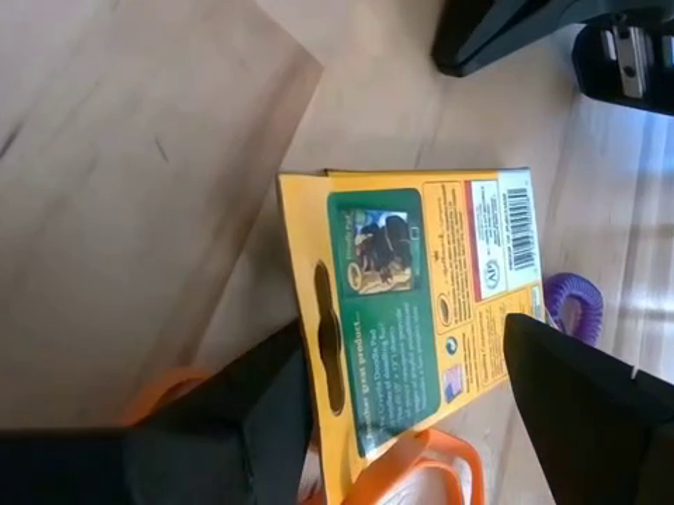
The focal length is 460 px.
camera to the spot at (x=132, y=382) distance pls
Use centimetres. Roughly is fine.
9 cm

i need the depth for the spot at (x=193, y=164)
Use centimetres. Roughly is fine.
9 cm

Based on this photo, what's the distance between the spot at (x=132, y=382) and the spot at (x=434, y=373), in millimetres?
66 mm

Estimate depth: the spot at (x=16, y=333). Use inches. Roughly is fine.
3 in

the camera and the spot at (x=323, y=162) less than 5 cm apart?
nope

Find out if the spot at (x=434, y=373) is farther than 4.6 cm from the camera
yep

